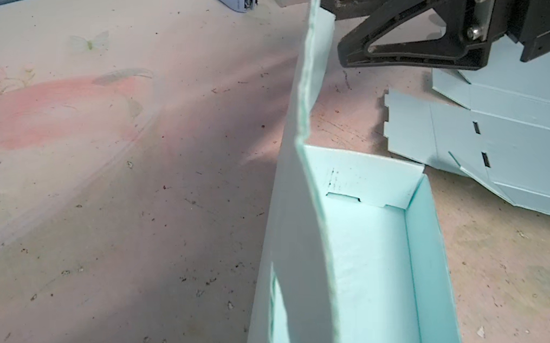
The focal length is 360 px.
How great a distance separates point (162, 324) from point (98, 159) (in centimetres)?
14.2

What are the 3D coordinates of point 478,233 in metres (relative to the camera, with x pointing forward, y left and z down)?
(0.287, -0.158, 0.045)

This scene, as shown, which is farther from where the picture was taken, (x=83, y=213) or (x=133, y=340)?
(x=83, y=213)

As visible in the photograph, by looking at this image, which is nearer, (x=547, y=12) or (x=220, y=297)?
(x=547, y=12)

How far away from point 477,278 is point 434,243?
5.6 cm

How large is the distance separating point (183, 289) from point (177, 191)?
2.95 inches

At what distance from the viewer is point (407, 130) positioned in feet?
1.076

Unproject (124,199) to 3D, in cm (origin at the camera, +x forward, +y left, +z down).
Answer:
(27.7, 11.6, 2.0)

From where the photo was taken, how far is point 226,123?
33.4 centimetres

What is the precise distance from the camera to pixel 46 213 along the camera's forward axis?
26.4 centimetres

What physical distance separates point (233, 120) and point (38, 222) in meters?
0.171

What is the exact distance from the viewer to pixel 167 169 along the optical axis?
297 mm

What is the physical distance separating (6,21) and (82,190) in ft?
0.824

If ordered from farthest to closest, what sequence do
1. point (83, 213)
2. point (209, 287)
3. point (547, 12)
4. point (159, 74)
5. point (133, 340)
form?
1. point (159, 74)
2. point (83, 213)
3. point (209, 287)
4. point (133, 340)
5. point (547, 12)

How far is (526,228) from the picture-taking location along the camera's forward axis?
29.5cm

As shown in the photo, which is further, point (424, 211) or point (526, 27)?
point (424, 211)

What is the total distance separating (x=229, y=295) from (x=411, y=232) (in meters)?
0.137

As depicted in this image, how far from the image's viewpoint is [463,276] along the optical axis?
0.265 m

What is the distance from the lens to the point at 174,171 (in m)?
0.296

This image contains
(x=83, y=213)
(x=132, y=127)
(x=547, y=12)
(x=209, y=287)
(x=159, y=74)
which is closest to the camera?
(x=547, y=12)

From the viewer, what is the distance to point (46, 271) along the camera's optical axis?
24.0 centimetres

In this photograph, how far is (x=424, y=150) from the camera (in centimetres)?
31.3

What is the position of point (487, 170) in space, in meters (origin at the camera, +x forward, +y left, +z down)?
(0.310, -0.178, 0.000)
